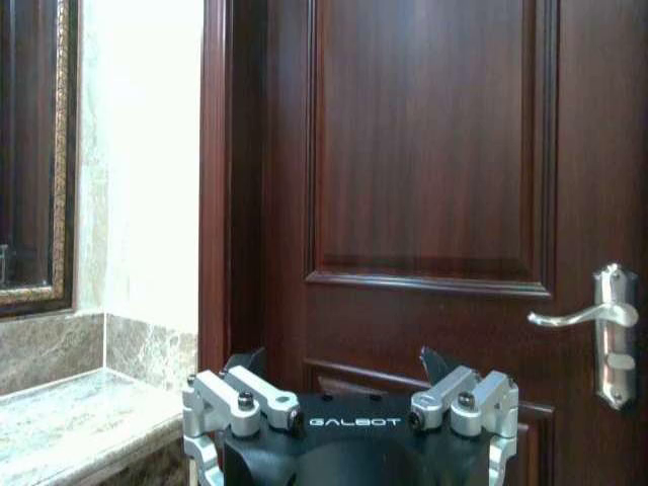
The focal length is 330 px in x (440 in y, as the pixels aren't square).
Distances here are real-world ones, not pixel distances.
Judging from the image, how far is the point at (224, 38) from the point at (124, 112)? approximately 15.6 in
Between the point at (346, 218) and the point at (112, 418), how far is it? approximately 20.9 in
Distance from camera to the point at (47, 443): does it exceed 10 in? yes
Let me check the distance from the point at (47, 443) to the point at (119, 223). approximately 17.0 in
